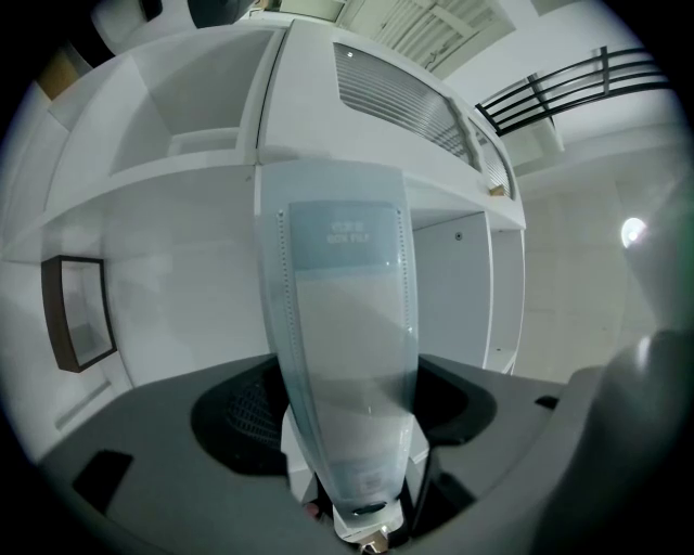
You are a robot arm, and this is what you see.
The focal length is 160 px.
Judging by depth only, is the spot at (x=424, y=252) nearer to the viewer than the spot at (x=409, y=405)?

No.

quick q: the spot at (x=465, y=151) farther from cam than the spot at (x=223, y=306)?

No.

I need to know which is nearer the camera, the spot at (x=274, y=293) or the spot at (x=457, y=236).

spot at (x=274, y=293)

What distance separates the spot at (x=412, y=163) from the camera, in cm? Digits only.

12.8

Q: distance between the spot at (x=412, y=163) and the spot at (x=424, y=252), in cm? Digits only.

25.2

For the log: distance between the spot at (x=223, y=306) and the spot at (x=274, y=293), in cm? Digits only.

29.1

